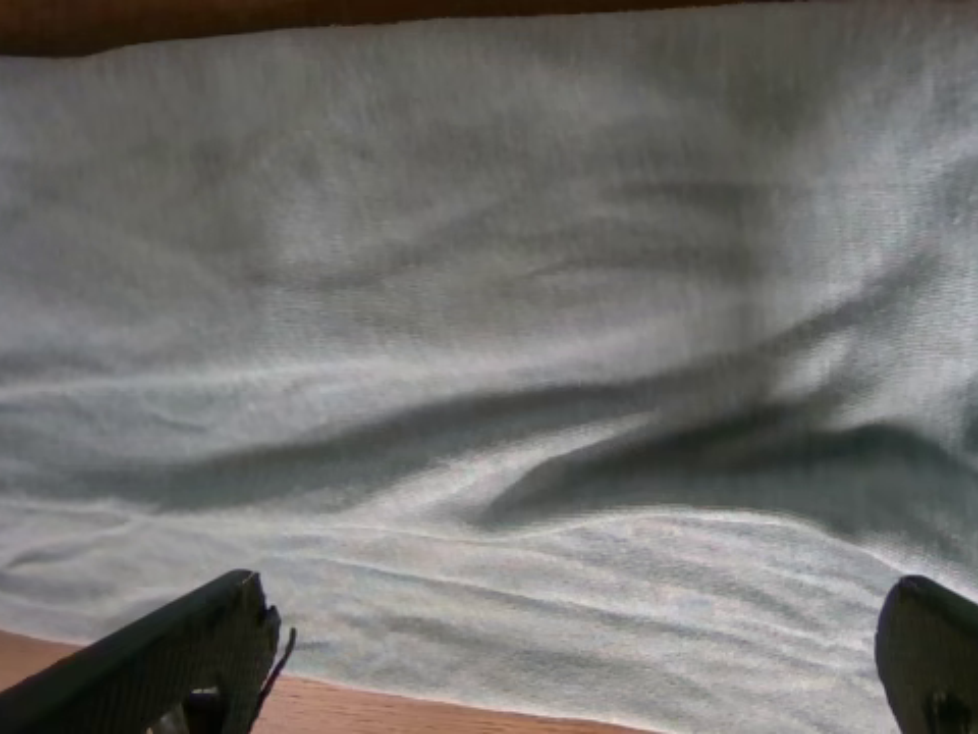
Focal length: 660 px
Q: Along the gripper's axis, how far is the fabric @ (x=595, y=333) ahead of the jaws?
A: ~0.056 meters
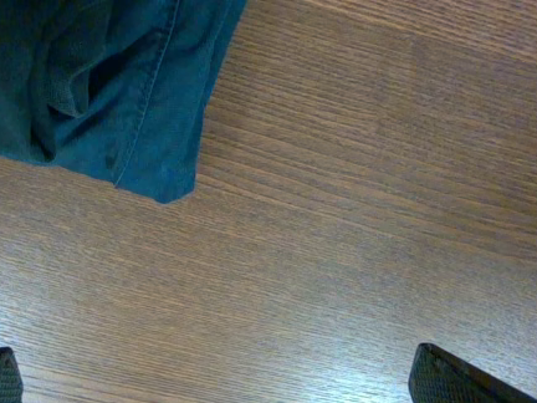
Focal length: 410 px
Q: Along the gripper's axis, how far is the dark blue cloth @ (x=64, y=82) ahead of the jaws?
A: ~0.091 meters
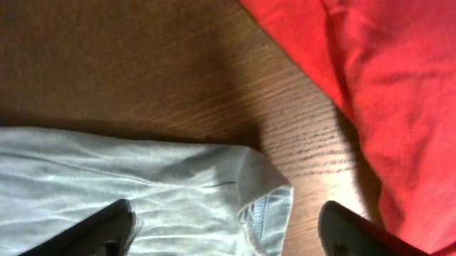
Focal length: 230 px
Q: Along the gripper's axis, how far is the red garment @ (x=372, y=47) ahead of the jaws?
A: ~0.031 meters
